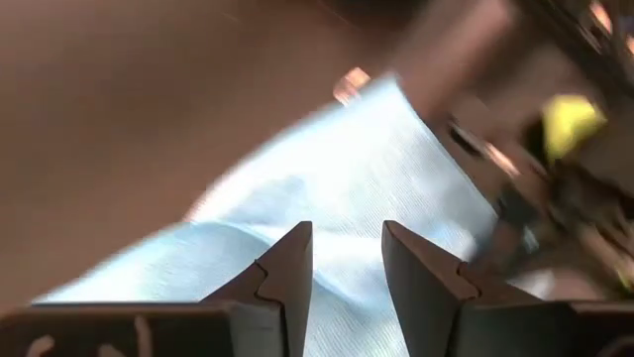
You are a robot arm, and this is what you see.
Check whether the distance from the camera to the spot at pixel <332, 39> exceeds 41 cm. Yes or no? no
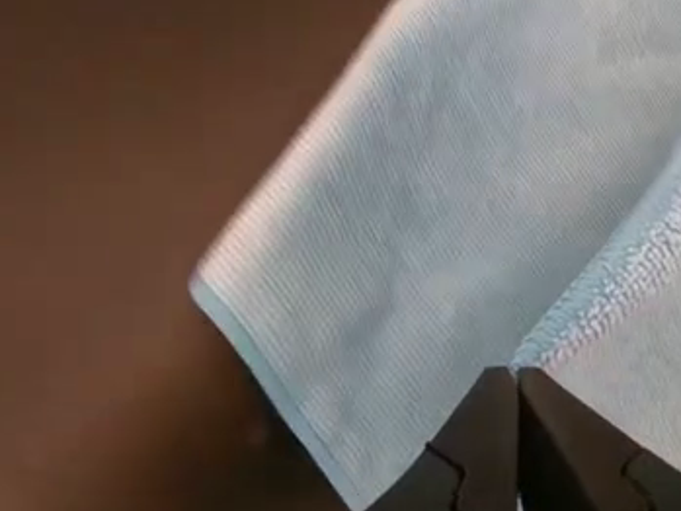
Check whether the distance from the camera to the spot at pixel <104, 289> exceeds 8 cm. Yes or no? yes
